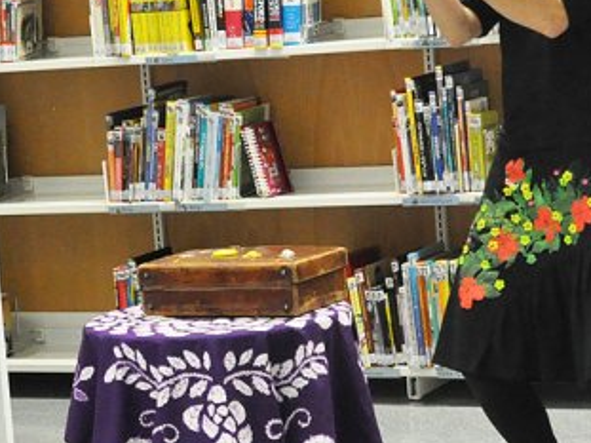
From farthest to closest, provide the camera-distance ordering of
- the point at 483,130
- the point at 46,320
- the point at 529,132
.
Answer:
1. the point at 46,320
2. the point at 483,130
3. the point at 529,132

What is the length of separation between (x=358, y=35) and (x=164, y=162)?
686mm

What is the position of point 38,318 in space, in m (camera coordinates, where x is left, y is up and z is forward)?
(0.85, -0.32, 6.32)

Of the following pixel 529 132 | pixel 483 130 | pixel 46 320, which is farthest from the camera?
pixel 46 320

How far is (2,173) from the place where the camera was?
614 cm

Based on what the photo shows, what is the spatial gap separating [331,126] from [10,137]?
1.13 metres

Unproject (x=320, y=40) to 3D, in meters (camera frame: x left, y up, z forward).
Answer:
(-0.07, 0.52, 5.61)

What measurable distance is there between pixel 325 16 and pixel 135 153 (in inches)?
27.5

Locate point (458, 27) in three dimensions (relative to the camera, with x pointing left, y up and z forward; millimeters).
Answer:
(-324, 386, 3867)

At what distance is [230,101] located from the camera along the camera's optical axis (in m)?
5.74

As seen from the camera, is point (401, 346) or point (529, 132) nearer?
point (529, 132)

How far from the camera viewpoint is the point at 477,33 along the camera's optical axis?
12.9 feet

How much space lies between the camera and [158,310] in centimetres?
433

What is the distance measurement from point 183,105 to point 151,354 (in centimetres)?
164

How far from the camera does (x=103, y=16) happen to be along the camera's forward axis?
5.70 metres

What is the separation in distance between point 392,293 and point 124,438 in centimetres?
160

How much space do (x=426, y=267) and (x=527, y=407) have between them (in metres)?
1.57

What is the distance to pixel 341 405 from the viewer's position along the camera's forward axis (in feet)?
13.9

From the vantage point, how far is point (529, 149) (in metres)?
3.83

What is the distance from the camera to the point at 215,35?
5564mm

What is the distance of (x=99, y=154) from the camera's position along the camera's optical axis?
6.16 m
